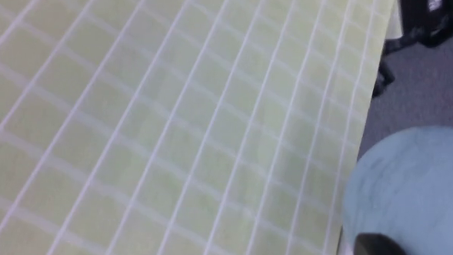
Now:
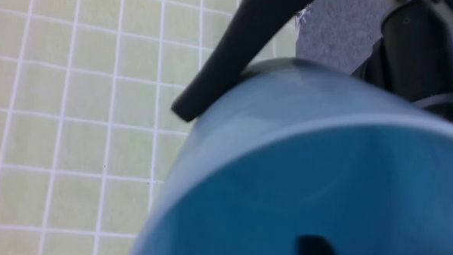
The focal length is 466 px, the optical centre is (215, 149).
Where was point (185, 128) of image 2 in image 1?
[261, 164]
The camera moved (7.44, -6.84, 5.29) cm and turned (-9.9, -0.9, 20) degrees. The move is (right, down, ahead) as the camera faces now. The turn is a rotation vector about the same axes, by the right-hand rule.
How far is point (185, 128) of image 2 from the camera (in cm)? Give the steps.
Match in image 1: (261, 164)
Lens distortion: small
Corrected for the turn = (261, 164) rotated by (9.9, 0.9, -20) degrees = (257, 66)
Disparity in x = 257 − 185 = 72 px
Pixels from centre = 257 − 215 = 42 px
Depth = (focal length × move right − pixels from centre × move ahead) / disparity = (466 × 7.44 − 42 × 5.29) / 72 = (3467.04 − 222.18) / 72 = 3244.86 / 72 = 45.1 cm
